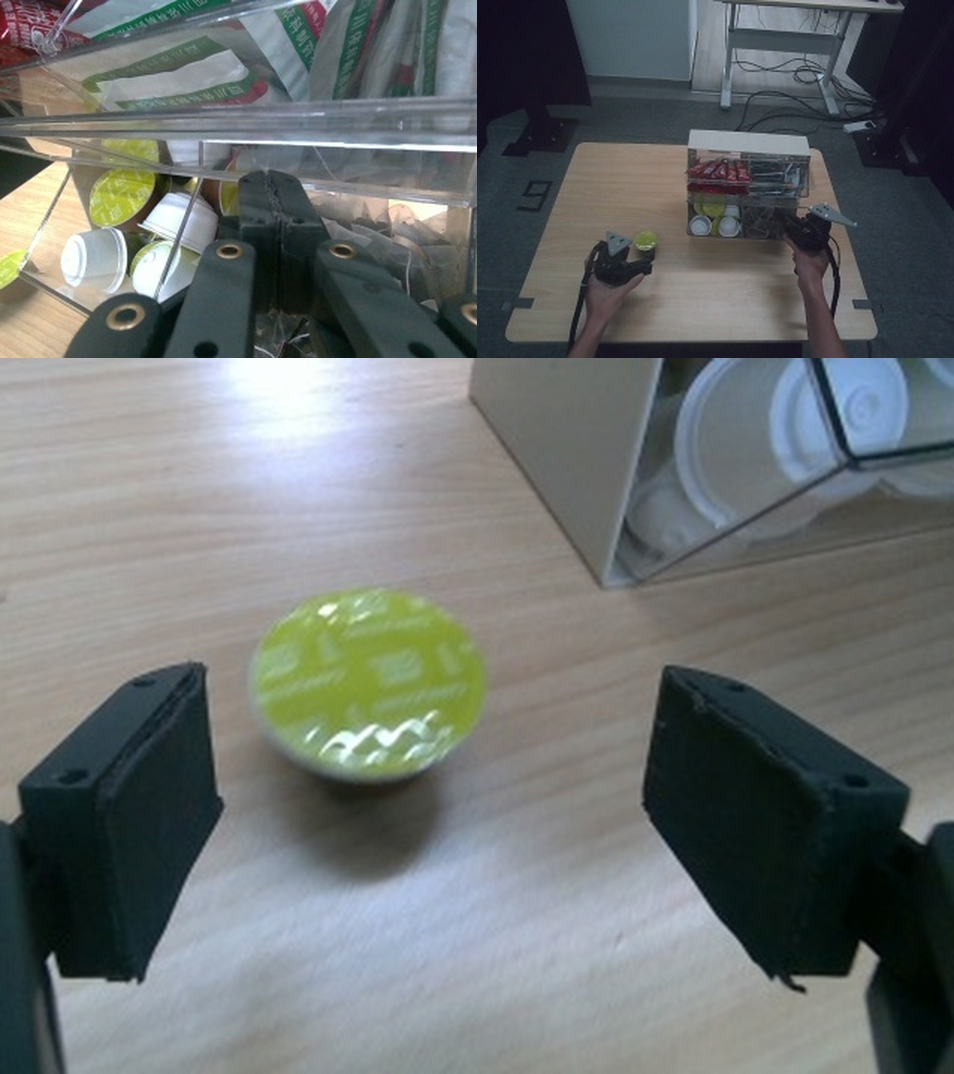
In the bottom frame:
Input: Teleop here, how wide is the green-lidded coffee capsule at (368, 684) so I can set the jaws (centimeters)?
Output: Approx. 5.2cm.
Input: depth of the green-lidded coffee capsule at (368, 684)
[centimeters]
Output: Approx. 14.6cm.
